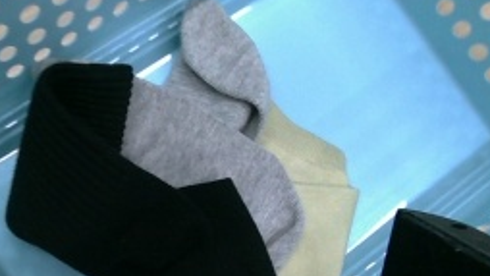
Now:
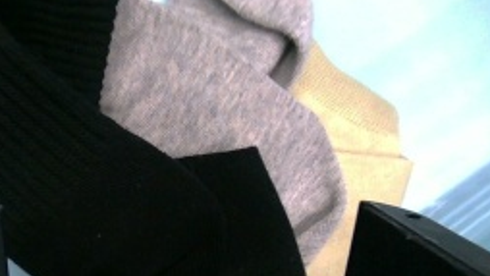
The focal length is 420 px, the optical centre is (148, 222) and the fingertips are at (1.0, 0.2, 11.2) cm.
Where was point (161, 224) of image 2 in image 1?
[165, 231]
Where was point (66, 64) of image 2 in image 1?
[99, 128]
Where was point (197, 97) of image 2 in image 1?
[189, 147]
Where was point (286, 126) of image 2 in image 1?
[254, 165]
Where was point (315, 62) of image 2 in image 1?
[277, 121]
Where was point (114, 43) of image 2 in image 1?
[130, 113]
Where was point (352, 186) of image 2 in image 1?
[310, 208]
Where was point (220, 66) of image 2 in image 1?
[204, 125]
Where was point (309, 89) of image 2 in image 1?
[274, 140]
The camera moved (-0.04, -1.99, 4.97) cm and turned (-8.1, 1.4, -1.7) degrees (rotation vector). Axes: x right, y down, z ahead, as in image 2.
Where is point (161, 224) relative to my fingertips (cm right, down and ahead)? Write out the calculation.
Match in image 1: (165, 231)
Lens distortion: small
Corrected for the turn = (165, 231) rotated by (8.1, -1.4, 1.7) degrees = (155, 172)
Parallax in y = 172 − 224 = -52 px
Pixels from centre = 172 − 222 = -50 px
Depth = (focal length × move down − pixels from centre × move ahead) / parallax = (420 × (-1.99) − (-50) × 4.97) / (-52) = (-835.8 − (-248.5)) / (-52) = -587.3 / (-52) = 11.3 cm
Right of the camera = (x − centre x) × depth / focal length = (161 − 148) × 11.3 / 420 = 0.3 cm
Down from the camera = (y − centre y) × depth / focal length = (224 − 222) × 11.3 / 420 = 0.1 cm
Offset = (right, down, depth) − fingertips = (0.3, 0.1, 11.3) − (1.0, 0.2, 11.2) = (-0.7, -0.1, 0.1) cm
Between the fingers? yes
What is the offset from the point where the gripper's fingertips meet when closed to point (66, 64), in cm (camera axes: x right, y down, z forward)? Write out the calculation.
Match in image 1: (99, 128)
Lens distortion: small
Corrected for the turn = (99, 128) rotated by (8.1, -1.4, 1.7) degrees = (90, 61)
Parallax in x = 90 − 66 = 24 px
Pixels from centre = 90 − 148 = -58 px
Depth = (focal length × move right − pixels from centre × move ahead) / parallax = (420 × (-0.04) − (-58) × 4.97) / 24 = (-16.8 − (-288.26)) / 24 = 271.46 / 24 = 11.3 cm
Right of the camera = (x − centre x) × depth / focal length = (66 − 148) × 11.3 / 420 = -2.2 cm
Down from the camera = (y − centre y) × depth / focal length = (64 − 222) × 11.3 / 420 = -4.3 cm
Offset = (right, down, depth) − fingertips = (-2.2, -4.3, 11.3) − (1.0, 0.2, 11.2) = (-3.2, -4.5, 0.1) cm
Between the fingers? no
